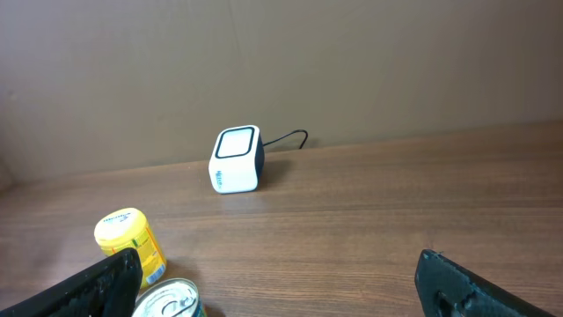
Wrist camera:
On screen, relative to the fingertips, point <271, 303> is lower.
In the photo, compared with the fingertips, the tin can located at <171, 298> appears lower.
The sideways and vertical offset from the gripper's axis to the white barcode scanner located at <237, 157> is 7.7 cm to the left and 14.4 cm down.
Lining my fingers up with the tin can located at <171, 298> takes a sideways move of 11.3 cm to the left.
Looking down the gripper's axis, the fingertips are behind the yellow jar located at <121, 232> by 19.0 cm.
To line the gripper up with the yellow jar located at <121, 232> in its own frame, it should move 18.4 cm to the left and 14.4 cm down.
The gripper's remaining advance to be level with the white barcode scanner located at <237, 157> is 40.1 cm.
